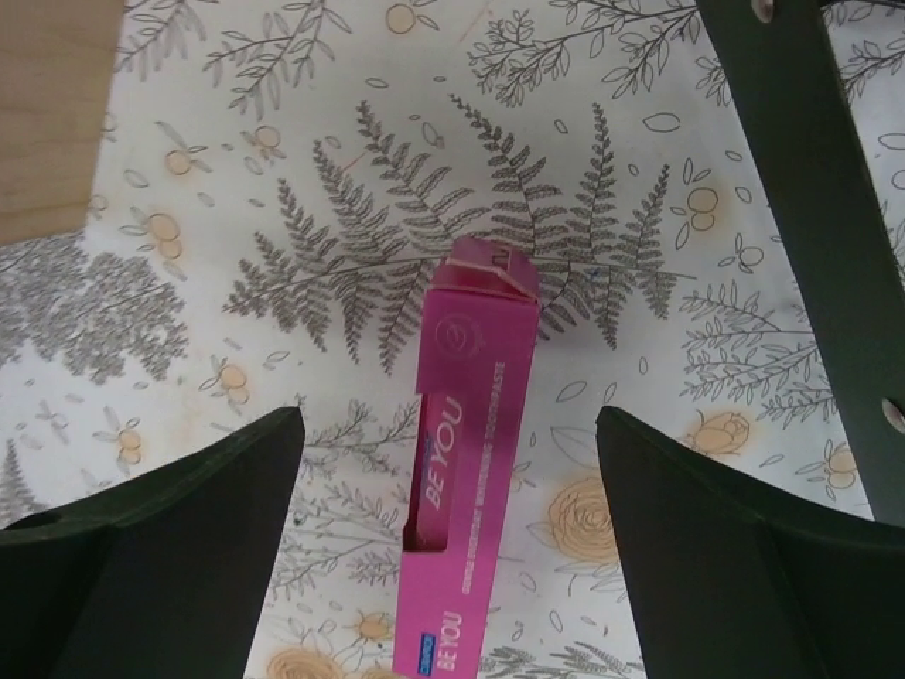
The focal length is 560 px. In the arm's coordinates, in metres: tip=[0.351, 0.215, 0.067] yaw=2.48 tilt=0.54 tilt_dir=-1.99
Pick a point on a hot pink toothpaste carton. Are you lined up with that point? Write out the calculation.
Hot pink toothpaste carton: pixel (482, 310)
Spot straight below the gripper: (455, 393)
Gap right in the image ≈ 0.007 m
Gap up in the image ≈ 0.026 m
Image right, in the arm's axes = (cos(yaw), sin(yaw)) = (cos(2.48), sin(2.48)) = (-0.789, 0.614)
Image up, in the arm's axes = (-sin(yaw), cos(yaw)) = (-0.614, -0.789)
Move = gap right * image right + gap up * image up = 0.007 * (-0.789, 0.614) + 0.026 * (-0.614, -0.789) = (-0.021, -0.016) m
Goal = tip + move = (0.351, 0.215) + (-0.021, -0.016) = (0.330, 0.199) m
Length of the move = sqrt((-0.021)^2 + (-0.016)^2) = 0.026 m
Lined up (within 0.02 m)? 0.026 >= 0.02, so no
